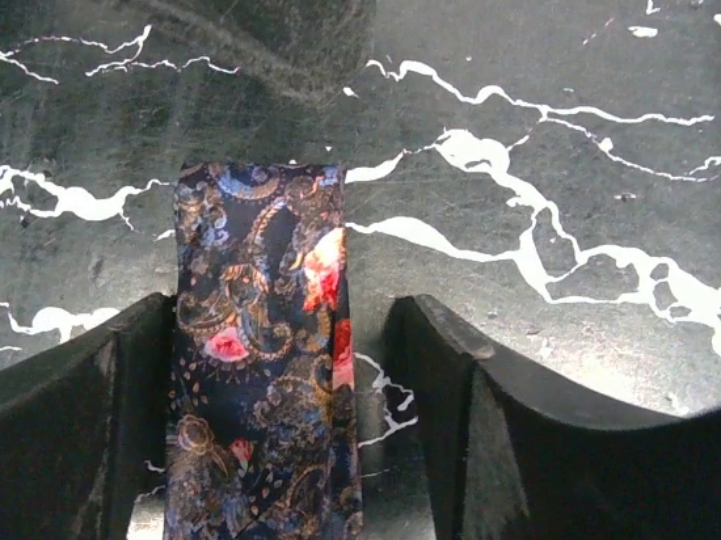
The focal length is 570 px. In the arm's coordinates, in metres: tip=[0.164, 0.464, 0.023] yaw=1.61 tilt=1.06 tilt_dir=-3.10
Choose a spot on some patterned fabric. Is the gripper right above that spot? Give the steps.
Patterned fabric: pixel (262, 435)
Going straight down, the gripper lands at: (285, 306)
Gap right in the picture ≈ -0.003 m
Gap up in the picture ≈ -0.029 m
Picture right, in the arm's axes = (cos(yaw), sin(yaw)) = (cos(1.61), sin(1.61)) = (-0.039, 0.999)
Picture up, in the arm's axes = (-sin(yaw), cos(yaw)) = (-0.999, -0.039)
Move = gap right * picture right + gap up * picture up = -0.003 * (-0.039, 0.999) + (-0.029) * (-0.999, -0.039) = (0.029, -0.002) m
Target = tip + move = (0.164, 0.464) + (0.029, -0.002) = (0.193, 0.462) m
Distance to move = sqrt(0.029^2 + (-0.002)^2) = 0.029 m
Lined up (within 0.02 m)? 0.029 >= 0.02, so no
